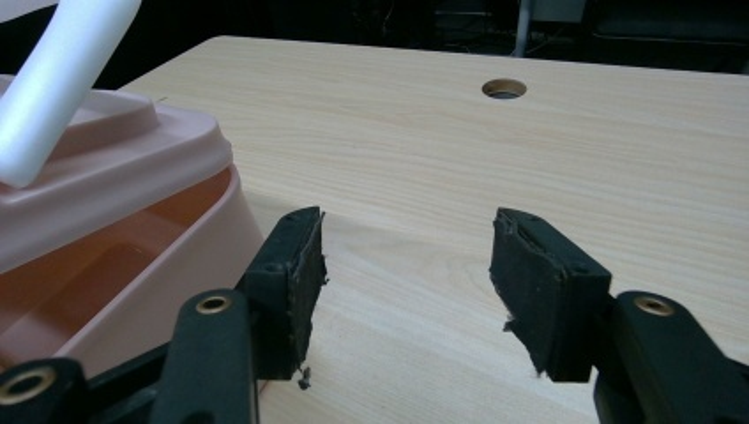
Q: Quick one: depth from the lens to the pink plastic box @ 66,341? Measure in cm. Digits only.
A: 26.6
